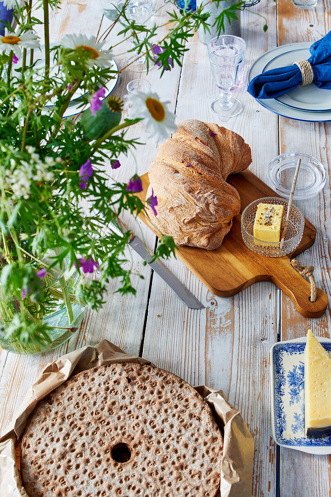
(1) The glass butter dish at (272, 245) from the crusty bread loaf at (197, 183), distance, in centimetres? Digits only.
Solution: 15.9
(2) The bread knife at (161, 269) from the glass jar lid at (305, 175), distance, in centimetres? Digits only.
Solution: 32.7
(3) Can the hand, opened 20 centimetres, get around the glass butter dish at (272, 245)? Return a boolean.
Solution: True
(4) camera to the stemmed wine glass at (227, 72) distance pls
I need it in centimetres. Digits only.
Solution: 132.6
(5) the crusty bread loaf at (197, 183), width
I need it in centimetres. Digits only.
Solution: 15.1
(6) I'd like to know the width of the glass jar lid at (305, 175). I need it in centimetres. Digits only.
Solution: 10.8
